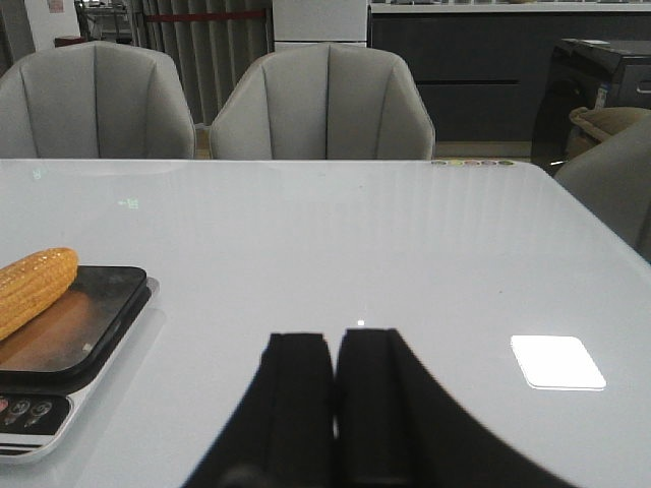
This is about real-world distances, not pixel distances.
1. Quick check: how far is the spot at pixel (x=406, y=89) from the spot at pixel (x=76, y=137)?
The straight-line distance between the spot at pixel (x=406, y=89) and the spot at pixel (x=76, y=137) is 756 mm.
2. What is the depth value of the spot at pixel (x=323, y=146)?
The distance from the camera to the spot at pixel (x=323, y=146) is 1178 mm.
3. Using depth, how far is the spot at pixel (x=295, y=123) from the spot at pixel (x=323, y=146)?
In the real scene, the spot at pixel (x=295, y=123) and the spot at pixel (x=323, y=146) are separated by 86 mm, point to point.
4. What is the distance between the spot at pixel (x=649, y=393) and the spot at pixel (x=321, y=330), measured point to point?
The distance separating the spot at pixel (x=649, y=393) and the spot at pixel (x=321, y=330) is roughly 251 mm.
5. Is the spot at pixel (x=295, y=123) out past 2000 mm from the camera?
no
